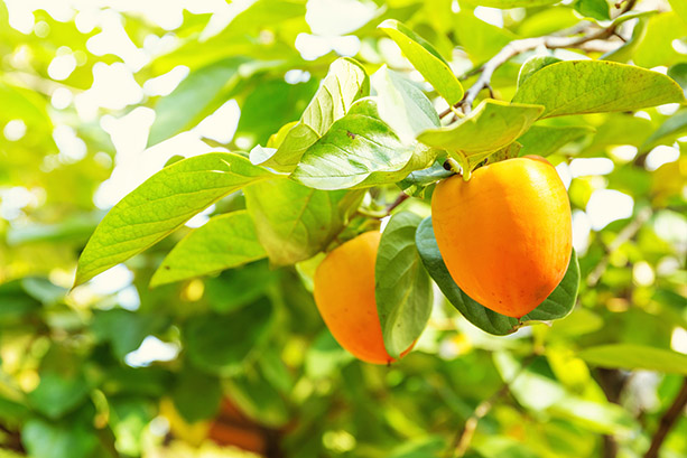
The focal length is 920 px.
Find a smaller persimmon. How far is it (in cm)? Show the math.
Position in the image: (352, 298)
Opposite edges: (344, 243), (362, 360)
Size in pixels = sqrt((362 - 344)**2 + (360 - 243)**2) = 118 px
Physical size ~ 6.4 cm
Depth = focal length * physical size / size in pixels = 920 * 6.4 / 118 = 49.9 cm
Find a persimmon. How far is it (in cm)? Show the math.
Position in the image: (504, 233)
Opposite edges: (498, 162), (513, 316)
Size in pixels = sqrt((513 - 498)**2 + (316 - 162)**2) = 155 px
Physical size ~ 7.0 cm
Depth = focal length * physical size / size in pixels = 920 * 7.0 / 155 = 41.5 cm
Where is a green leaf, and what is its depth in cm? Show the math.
Position in the image: (164, 208)
Opposite edges: (76, 271), (242, 157)
Size in pixels = sqrt((242 - 76)**2 + (271 - 157)**2) = 201 px
Physical size ~ 9.4 cm
Depth = focal length * physical size / size in pixels = 920 * 9.4 / 201 = 43.0 cm
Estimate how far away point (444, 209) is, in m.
0.43
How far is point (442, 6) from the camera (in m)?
0.72
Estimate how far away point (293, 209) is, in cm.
51.2
